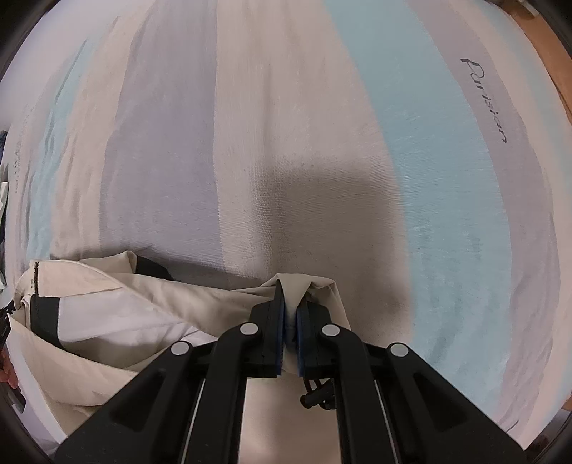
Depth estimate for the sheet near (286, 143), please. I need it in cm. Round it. 15
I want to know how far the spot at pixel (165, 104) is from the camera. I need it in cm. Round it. 16
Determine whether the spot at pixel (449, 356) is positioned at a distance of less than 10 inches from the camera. Yes.
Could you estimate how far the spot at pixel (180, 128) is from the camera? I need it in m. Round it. 0.15
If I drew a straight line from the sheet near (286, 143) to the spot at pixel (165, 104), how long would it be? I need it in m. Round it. 0.13
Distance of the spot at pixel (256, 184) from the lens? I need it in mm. 150
